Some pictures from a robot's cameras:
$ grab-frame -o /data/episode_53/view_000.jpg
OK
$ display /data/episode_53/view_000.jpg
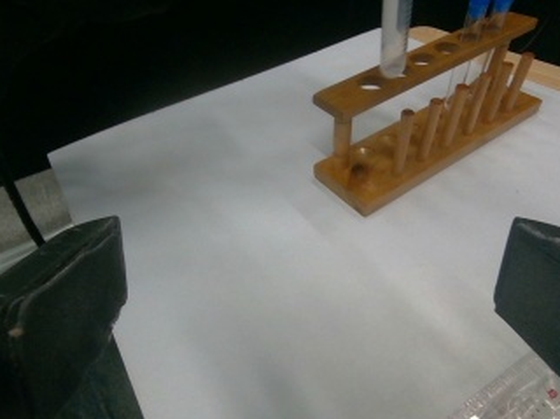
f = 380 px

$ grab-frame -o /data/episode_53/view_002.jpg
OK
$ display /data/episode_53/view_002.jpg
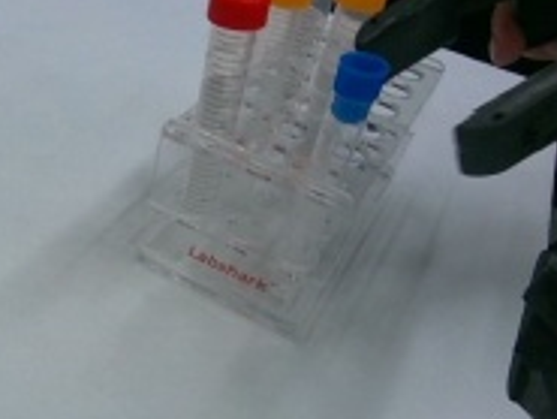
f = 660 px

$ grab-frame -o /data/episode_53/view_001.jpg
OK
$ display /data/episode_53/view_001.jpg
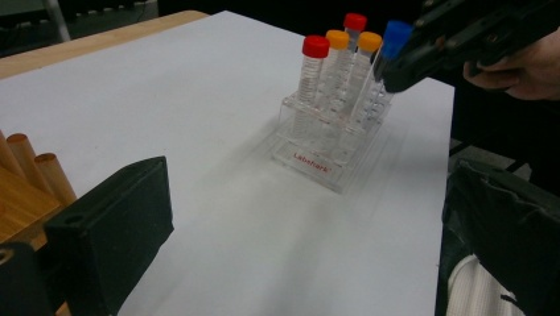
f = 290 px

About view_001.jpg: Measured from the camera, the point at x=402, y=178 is 31.0 centimeters away.
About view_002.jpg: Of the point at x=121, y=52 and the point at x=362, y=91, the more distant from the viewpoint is the point at x=121, y=52.
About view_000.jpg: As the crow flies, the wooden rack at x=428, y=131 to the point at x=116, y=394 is 29.5 centimeters.
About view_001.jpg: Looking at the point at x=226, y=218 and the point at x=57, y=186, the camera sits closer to the point at x=57, y=186.
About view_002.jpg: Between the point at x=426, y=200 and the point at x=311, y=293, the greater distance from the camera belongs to the point at x=426, y=200.
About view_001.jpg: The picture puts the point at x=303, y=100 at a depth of 25.4 centimeters.
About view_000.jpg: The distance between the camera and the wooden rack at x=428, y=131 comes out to 30.6 centimeters.
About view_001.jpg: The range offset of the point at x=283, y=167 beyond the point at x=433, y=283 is 7.3 centimeters.
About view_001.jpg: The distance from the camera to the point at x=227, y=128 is 33.1 centimeters.
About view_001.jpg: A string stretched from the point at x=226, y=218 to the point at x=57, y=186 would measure 11.8 centimeters.
